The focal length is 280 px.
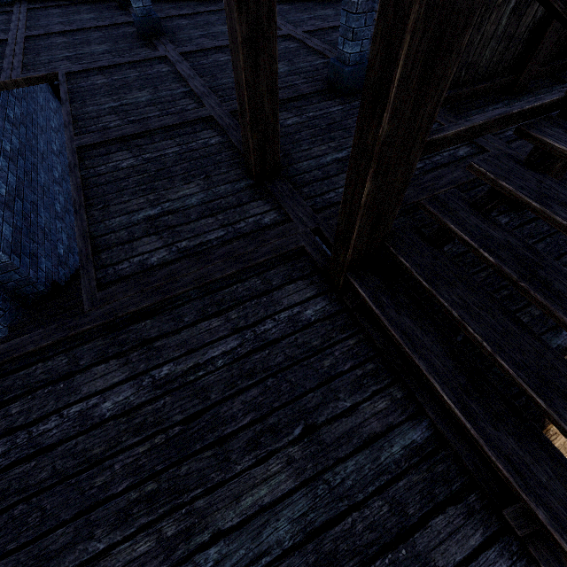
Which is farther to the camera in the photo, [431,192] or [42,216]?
[42,216]

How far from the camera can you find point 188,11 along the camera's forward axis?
26.0ft

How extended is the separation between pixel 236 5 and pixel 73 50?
22.0ft

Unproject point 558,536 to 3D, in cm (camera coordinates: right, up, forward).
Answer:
(128, -118, 132)

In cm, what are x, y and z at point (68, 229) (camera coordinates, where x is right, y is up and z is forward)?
(-515, 128, 679)

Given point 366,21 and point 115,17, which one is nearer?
point 366,21

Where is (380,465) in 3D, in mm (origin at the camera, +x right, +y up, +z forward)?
(606, -1136, 1770)

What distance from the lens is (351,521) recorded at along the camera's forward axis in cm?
162

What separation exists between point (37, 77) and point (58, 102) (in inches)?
300

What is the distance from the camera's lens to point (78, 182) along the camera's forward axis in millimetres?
3443

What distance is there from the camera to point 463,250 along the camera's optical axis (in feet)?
9.13

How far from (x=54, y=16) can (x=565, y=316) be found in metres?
12.8

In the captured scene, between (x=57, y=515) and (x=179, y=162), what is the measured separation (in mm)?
3596

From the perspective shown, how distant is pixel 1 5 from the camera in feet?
28.7

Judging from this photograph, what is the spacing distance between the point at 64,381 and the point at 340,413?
2026 mm

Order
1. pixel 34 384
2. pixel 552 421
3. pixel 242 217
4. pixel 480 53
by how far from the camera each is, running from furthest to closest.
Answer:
1. pixel 480 53
2. pixel 242 217
3. pixel 34 384
4. pixel 552 421

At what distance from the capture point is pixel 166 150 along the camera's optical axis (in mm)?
3893

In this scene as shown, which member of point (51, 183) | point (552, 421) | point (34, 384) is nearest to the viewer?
point (552, 421)

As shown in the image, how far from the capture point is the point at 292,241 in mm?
2834

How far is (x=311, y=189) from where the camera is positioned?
3.36 m

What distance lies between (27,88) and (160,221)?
9.19 metres

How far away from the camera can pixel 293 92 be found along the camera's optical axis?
482 centimetres

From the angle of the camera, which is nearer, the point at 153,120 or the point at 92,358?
the point at 92,358
